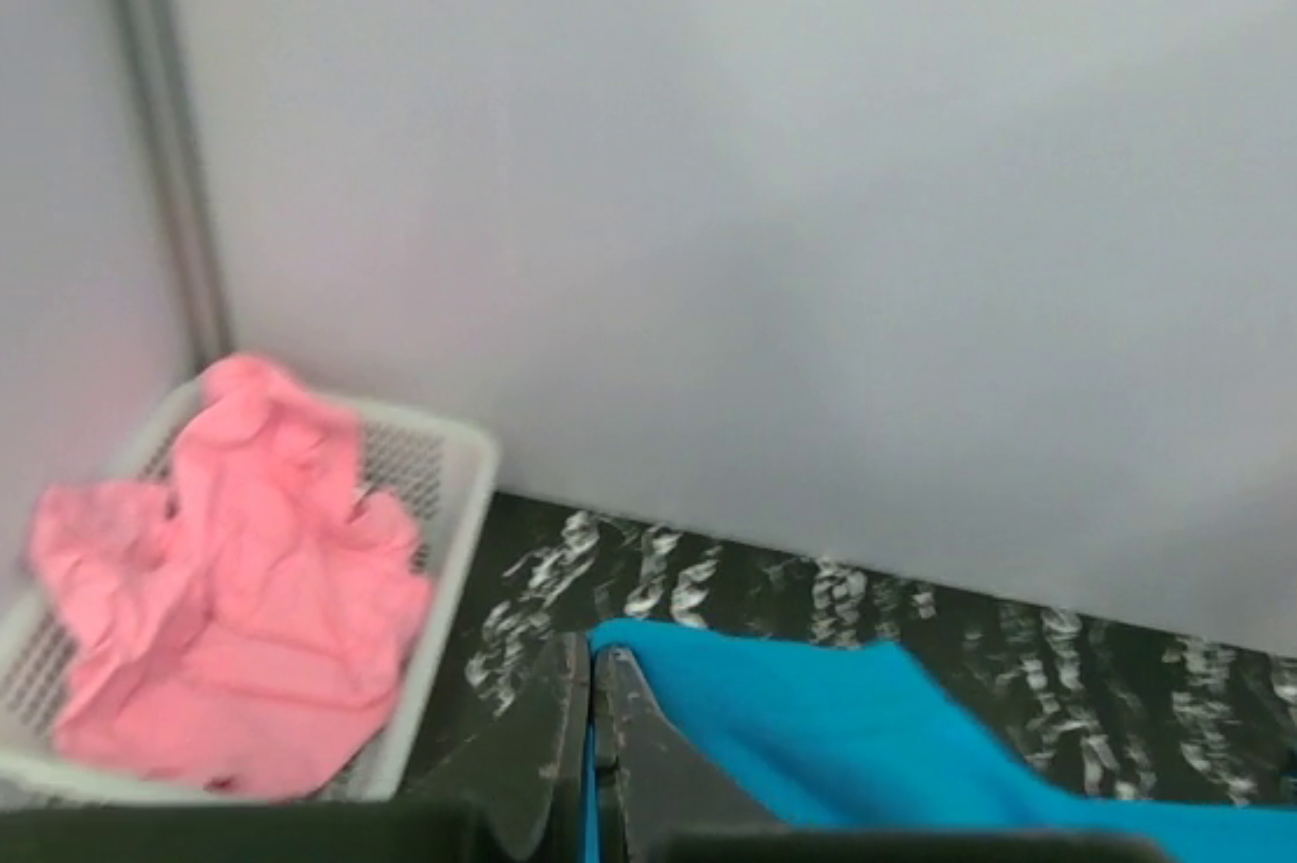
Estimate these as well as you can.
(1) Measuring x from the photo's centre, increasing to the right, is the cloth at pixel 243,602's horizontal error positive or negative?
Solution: Negative
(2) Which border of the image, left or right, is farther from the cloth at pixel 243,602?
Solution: Right
